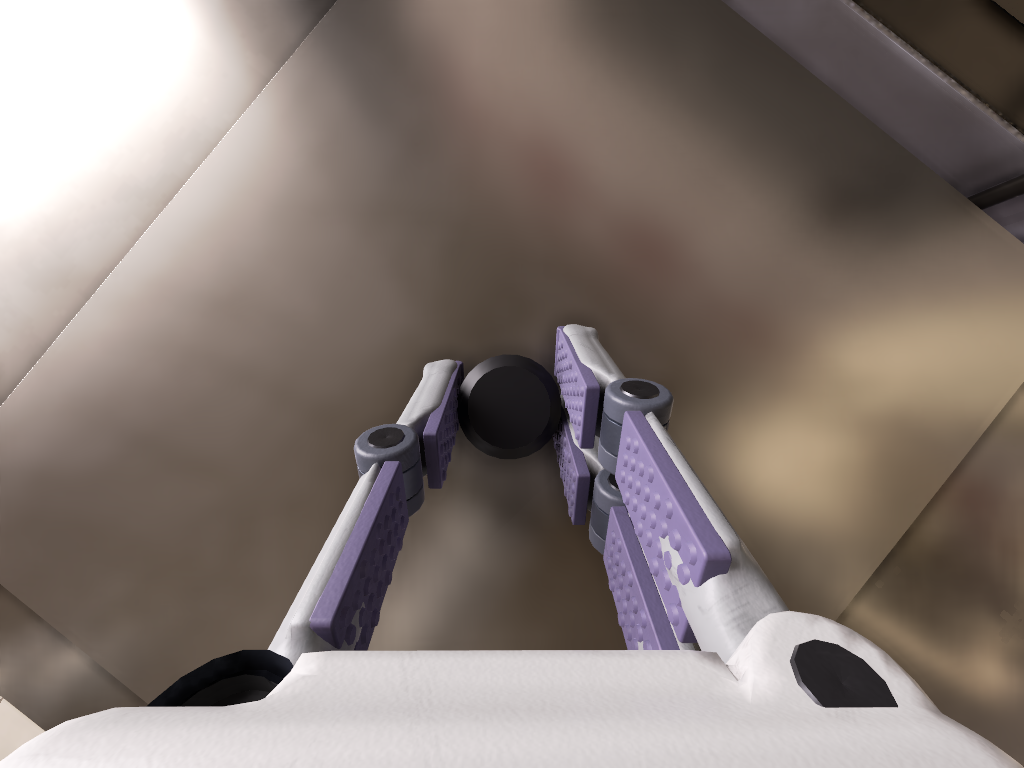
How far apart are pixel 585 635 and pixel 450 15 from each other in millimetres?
250

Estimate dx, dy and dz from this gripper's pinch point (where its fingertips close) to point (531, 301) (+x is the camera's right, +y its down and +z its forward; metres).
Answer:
(0.009, -0.040, 0.028)

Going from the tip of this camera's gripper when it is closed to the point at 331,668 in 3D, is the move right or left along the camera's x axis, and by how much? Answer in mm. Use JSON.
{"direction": "left", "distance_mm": 17}

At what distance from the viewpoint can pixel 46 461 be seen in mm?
156

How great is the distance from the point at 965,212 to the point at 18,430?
0.382 meters

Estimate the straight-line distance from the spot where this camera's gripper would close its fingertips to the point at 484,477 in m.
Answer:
0.041

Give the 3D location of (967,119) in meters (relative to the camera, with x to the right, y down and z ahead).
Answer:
(0.196, -0.114, 0.173)

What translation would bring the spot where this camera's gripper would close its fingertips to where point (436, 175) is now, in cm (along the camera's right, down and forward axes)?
(-2.9, -9.0, 2.8)

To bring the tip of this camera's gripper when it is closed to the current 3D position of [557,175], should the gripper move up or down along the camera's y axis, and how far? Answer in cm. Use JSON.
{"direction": "up", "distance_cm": 9.0}

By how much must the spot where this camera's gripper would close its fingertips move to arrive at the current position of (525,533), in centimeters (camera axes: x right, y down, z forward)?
(0.6, 5.1, 2.7)

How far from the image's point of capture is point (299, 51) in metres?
0.159

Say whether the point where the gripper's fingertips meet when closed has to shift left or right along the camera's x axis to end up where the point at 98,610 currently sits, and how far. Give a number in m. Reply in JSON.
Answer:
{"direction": "left", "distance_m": 0.159}

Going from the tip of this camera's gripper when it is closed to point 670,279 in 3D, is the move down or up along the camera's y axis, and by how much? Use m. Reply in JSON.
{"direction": "up", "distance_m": 0.049}

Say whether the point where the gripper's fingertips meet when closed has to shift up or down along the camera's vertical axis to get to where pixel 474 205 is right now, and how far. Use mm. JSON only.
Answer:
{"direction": "up", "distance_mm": 78}

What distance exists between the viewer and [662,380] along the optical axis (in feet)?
0.519

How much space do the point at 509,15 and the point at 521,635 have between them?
245 mm

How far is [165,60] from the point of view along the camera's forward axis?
0.169 metres

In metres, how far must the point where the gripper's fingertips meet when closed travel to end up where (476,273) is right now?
0.060

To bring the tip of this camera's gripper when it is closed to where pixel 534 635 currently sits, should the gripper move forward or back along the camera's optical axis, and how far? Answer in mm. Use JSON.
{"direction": "forward", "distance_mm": 26}

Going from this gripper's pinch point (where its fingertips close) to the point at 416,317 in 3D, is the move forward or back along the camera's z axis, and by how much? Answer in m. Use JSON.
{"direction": "forward", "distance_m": 0.027}
